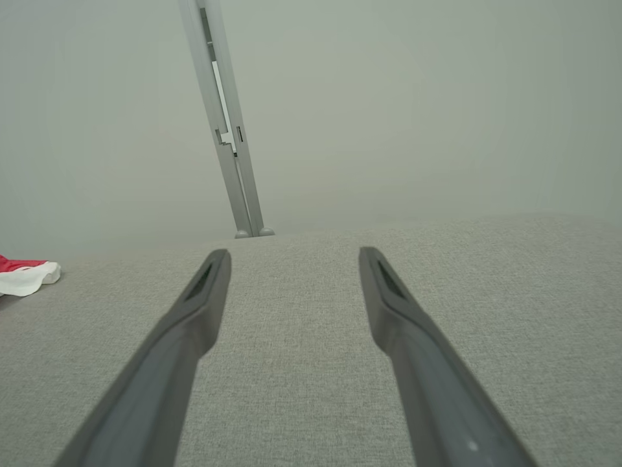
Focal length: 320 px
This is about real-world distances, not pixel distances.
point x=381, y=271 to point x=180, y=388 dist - 6.3 cm
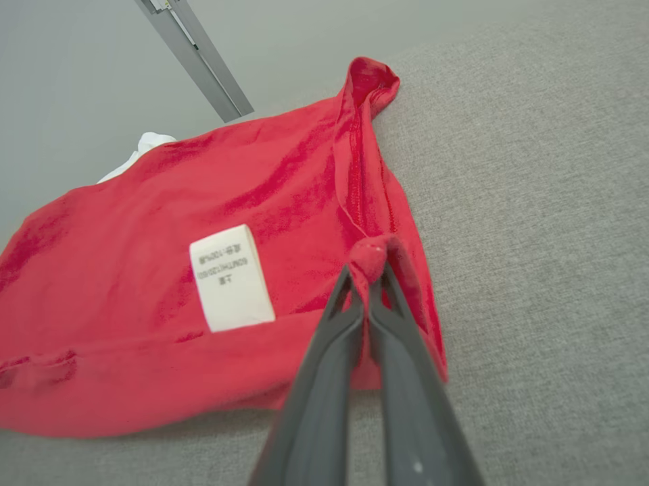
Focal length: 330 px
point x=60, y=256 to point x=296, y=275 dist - 25.6 cm
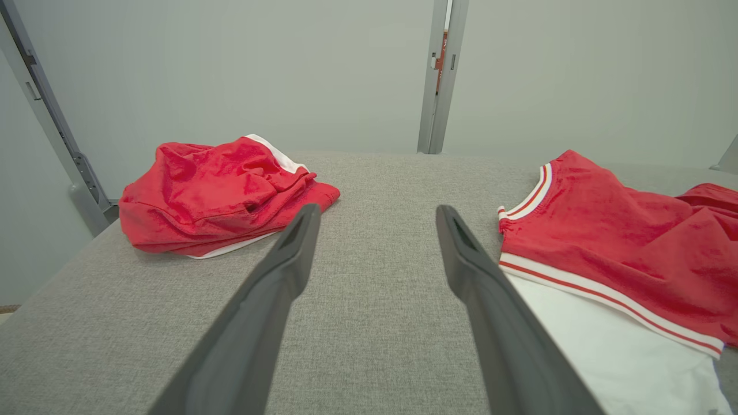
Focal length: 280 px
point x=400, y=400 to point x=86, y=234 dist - 79.9 cm
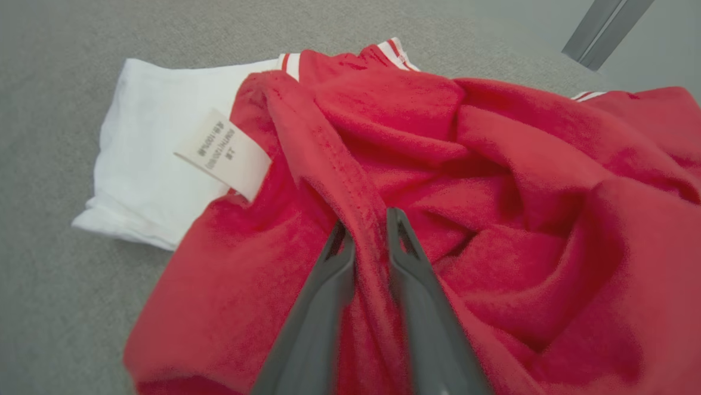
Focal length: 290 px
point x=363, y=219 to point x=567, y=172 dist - 7.5 cm
